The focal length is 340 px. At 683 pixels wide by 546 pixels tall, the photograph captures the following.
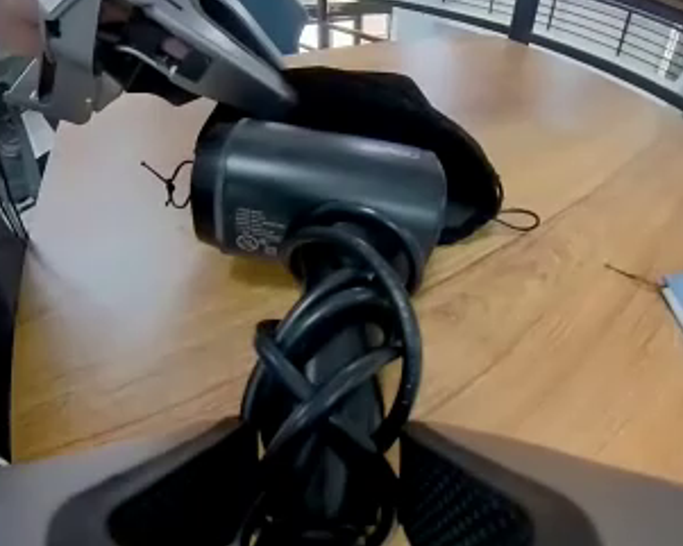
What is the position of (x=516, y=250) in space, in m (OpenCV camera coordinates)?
(0.122, -0.015, 0.226)

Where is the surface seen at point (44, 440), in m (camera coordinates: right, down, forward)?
(-0.151, 0.090, 0.132)

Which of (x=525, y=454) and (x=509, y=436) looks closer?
(x=525, y=454)

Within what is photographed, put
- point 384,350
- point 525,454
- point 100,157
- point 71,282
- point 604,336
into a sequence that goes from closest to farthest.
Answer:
point 525,454 → point 384,350 → point 604,336 → point 71,282 → point 100,157

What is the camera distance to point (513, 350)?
0.580ft

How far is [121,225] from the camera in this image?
0.794 ft

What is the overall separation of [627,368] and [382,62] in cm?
54.9

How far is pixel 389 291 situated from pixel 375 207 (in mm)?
40

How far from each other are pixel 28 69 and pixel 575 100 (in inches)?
25.76

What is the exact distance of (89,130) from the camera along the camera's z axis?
1.209 feet

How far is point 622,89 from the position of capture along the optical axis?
0.520 m

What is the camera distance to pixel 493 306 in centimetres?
19.6

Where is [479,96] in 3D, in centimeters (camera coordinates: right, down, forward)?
(19.4, -24.2, 42.2)

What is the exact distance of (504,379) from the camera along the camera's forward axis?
0.545 feet

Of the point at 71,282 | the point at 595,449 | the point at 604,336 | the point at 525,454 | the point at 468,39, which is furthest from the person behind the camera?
the point at 468,39

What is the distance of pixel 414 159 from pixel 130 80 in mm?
186

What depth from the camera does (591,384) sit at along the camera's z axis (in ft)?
0.528

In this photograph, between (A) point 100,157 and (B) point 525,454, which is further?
(A) point 100,157

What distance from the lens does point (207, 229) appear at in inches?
5.77

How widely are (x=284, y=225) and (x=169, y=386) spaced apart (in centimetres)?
10.3

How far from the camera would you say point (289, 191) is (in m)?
0.137

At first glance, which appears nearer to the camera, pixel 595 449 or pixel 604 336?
pixel 595 449

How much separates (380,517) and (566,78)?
2.412ft
